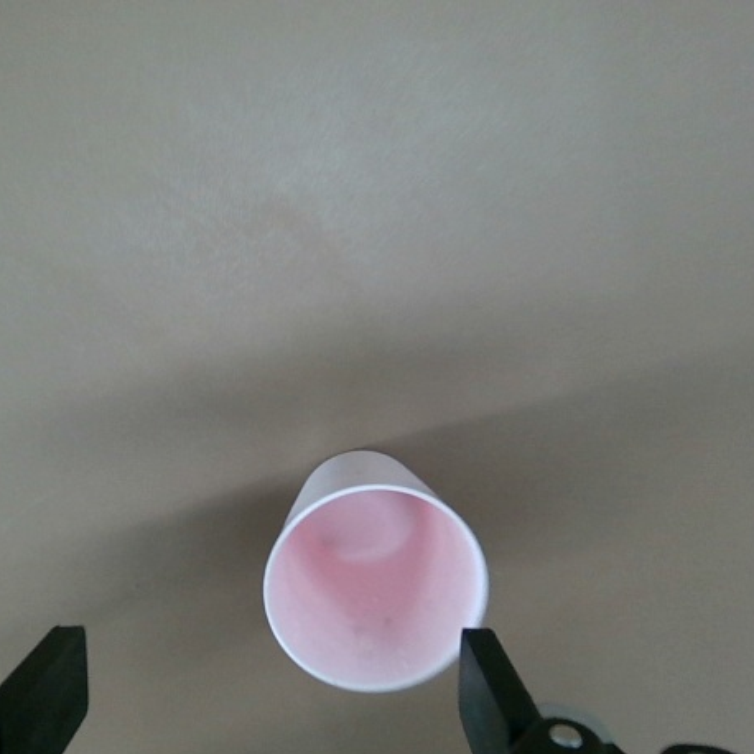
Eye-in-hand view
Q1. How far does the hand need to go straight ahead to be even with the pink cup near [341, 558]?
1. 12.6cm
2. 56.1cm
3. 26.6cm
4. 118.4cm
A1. 1

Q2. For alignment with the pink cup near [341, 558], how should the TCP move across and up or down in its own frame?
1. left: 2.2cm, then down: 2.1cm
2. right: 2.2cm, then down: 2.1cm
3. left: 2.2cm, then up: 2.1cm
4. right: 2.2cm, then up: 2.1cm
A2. 2

